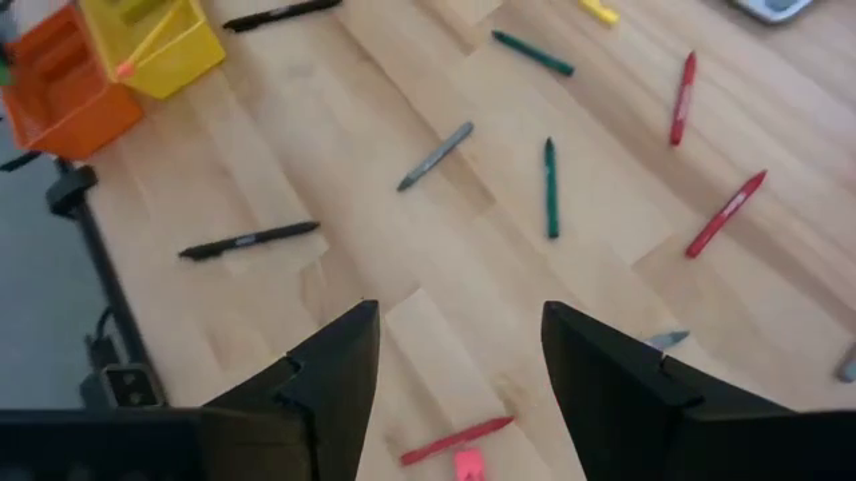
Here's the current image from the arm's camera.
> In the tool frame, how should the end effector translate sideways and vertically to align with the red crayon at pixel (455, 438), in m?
right: 0.012 m, then down: 0.191 m
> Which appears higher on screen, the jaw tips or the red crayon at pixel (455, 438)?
the jaw tips
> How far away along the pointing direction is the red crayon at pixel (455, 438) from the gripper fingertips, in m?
0.151 m
